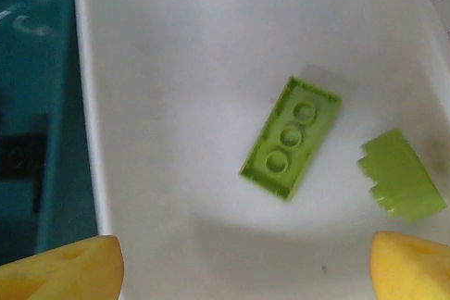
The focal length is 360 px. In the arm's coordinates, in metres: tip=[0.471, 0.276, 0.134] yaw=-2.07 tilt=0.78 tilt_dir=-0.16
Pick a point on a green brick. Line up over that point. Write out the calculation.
Green brick: pixel (299, 121)
Where the gripper would land: (310, 235)
Offset right in the image ~ 0.001 m
Offset up in the image ~ 0.060 m
Image right, in the arm's axes = (cos(yaw), sin(yaw)) = (cos(-2.07), sin(-2.07)) = (-0.479, -0.878)
Image up, in the arm's axes = (-sin(yaw), cos(yaw)) = (0.878, -0.479)
Move = offset right * image right + offset up * image up = 0.001 * (-0.479, -0.878) + 0.060 * (0.878, -0.479) = (0.052, -0.030) m
New position = tip + move = (0.471, 0.276) + (0.052, -0.030) = (0.523, 0.246) m
Distance to move = sqrt(0.052**2 + (-0.030)**2) = 0.060 m
Lined up before moving (within 0.02 m)? 0.060 >= 0.02, so no
